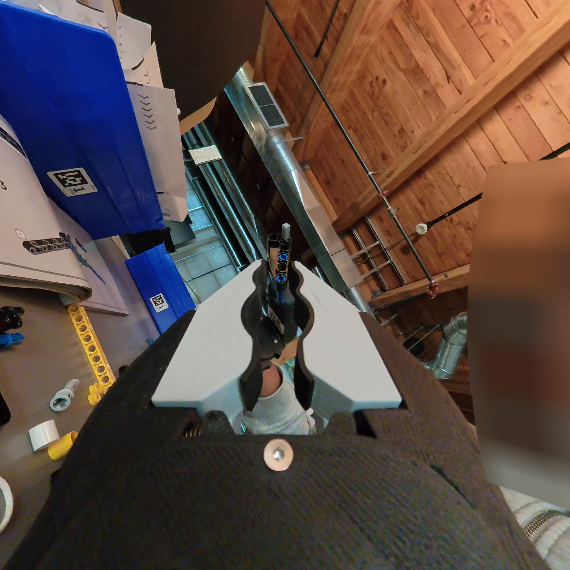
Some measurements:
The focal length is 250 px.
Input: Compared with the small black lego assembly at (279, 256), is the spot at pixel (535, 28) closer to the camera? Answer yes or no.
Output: no
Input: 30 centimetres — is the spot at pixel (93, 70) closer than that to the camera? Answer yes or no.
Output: yes
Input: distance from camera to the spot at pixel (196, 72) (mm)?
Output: approximately 462 millimetres
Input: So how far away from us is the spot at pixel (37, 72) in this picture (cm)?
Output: approximately 16.1 centimetres
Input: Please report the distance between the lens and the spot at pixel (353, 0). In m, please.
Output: approximately 2.443 metres
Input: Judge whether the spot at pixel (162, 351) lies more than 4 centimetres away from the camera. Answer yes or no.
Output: yes
